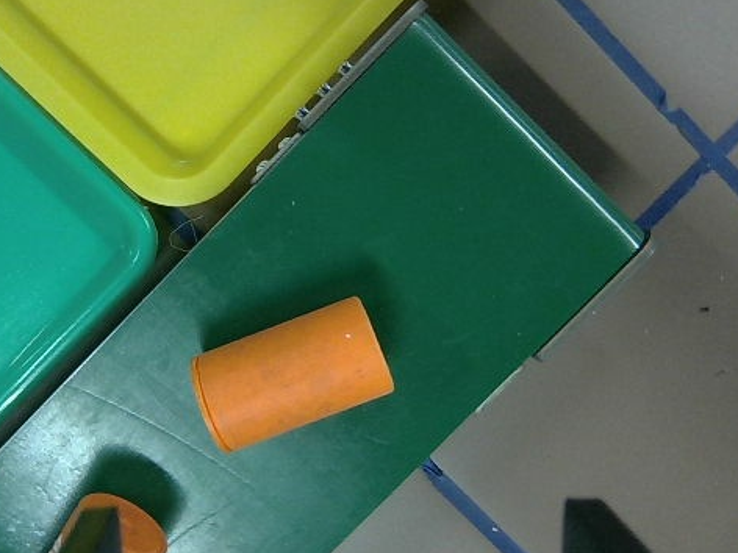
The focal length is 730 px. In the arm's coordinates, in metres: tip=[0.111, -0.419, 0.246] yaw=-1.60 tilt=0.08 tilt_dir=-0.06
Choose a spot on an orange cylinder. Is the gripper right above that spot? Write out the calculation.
Orange cylinder: pixel (302, 371)
Where the gripper would land: (311, 382)
Error right in the image ≈ -0.003 m
Error up in the image ≈ 0.005 m
Image right, in the arm's axes = (cos(yaw), sin(yaw)) = (cos(-1.60), sin(-1.60)) = (-0.029, -1.000)
Image up, in the arm's axes = (-sin(yaw), cos(yaw)) = (1.000, -0.029)
Move = error right × image right + error up × image up = -0.003 × (-0.029, -1.000) + 0.005 × (1.000, -0.029) = (0.005, 0.003) m
New position = tip + move = (0.111, -0.419) + (0.005, 0.003) = (0.116, -0.416) m
Length of the move = √(0.005² + 0.003²) = 0.006 m
Lined up (within 0.02 m)? 0.006 < 0.02, so yes
